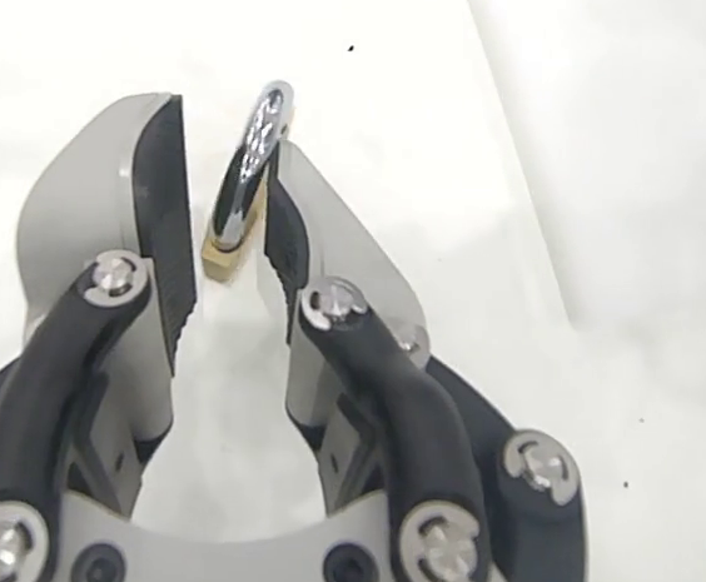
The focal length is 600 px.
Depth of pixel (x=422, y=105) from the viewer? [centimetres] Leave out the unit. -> 19.0
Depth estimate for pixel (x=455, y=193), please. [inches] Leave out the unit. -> 7.5
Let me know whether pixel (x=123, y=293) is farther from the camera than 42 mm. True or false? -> True
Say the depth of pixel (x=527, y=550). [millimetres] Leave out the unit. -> 79
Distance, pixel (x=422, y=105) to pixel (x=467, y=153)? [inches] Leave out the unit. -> 0.8
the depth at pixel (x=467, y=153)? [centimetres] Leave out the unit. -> 19.2
